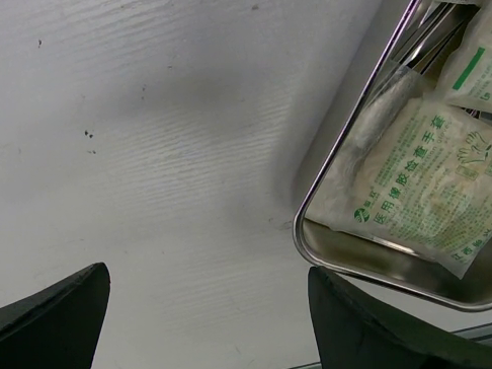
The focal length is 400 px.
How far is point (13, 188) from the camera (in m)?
0.242
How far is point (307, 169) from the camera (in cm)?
22.9
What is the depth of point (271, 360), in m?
0.328
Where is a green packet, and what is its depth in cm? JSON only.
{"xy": [443, 177], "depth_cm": 21.8}
